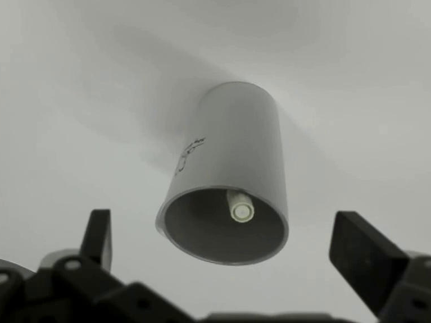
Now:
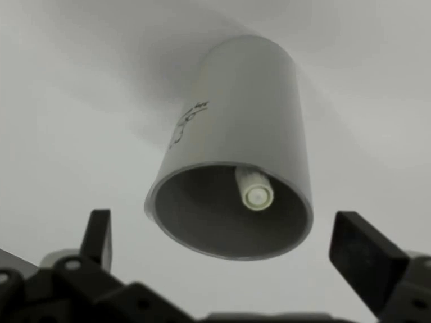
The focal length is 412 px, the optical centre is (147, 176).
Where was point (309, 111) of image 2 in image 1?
[292, 140]
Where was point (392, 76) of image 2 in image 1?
[357, 112]
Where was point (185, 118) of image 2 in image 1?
[187, 151]
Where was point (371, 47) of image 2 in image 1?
[337, 89]
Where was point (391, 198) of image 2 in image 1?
[369, 213]
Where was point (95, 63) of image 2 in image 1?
[111, 104]
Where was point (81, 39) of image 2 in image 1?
[100, 86]
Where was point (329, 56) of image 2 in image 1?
[304, 97]
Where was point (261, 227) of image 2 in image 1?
[248, 236]
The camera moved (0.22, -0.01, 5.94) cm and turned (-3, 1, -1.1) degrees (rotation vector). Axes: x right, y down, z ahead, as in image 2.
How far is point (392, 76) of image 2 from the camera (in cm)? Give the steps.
In image 1: (357, 112)
Lens distortion: small
Corrected for the turn = (357, 112) rotated by (3, -1, 1.1) degrees = (351, 94)
Shift in x = 351 − 392 = -41 px
Pixels from centre = 351 − 147 = 204 px
Depth = (focal length × move right − pixels from centre × move ahead) ÷ shift = (412 × 0.22 − 204 × 5.94) ÷ (-41) = (90.64 − 1211.76) ÷ (-41) = -1121.12 ÷ (-41) = 27.3 cm
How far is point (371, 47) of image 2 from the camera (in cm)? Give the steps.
In image 1: (337, 89)
Lens distortion: small
Corrected for the turn = (337, 89) rotated by (3, -1, 1.1) degrees = (332, 71)
Shift in x = 332 − 371 = -39 px
Pixels from centre = 332 − 147 = 185 px
Depth = (focal length × move right − pixels from centre × move ahead) ÷ shift = (412 × 0.22 − 185 × 5.94) ÷ (-39) = (90.64 − 1098.9) ÷ (-39) = -1008.26 ÷ (-39) = 25.9 cm
